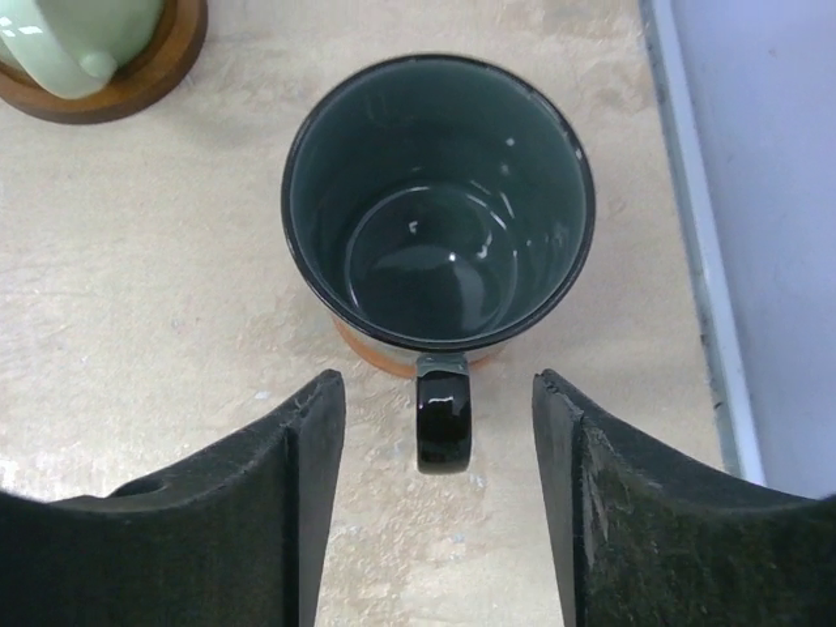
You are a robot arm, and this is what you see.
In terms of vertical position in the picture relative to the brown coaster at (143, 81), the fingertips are further down.
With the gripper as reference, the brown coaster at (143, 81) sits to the left.
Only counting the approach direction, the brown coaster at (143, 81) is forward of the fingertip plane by 6.3 in.
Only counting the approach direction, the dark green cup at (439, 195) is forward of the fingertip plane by 4.5 in.
